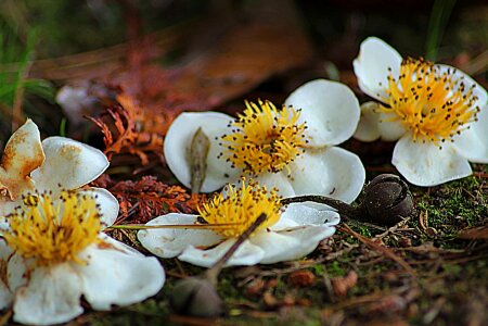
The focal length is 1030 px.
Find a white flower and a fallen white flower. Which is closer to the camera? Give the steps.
White flower: pixel (278, 145), depth ~ 23.0 cm
Fallen white flower: pixel (233, 222), depth ~ 20.6 cm
Depths: 20.6 < 23.0
Answer: fallen white flower
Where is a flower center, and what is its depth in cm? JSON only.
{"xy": [53, 227], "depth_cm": 19.9}
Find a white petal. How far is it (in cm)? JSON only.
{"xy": [118, 275], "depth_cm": 19.8}
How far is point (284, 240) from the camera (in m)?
0.204
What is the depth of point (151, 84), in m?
0.294
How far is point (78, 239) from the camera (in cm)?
19.8
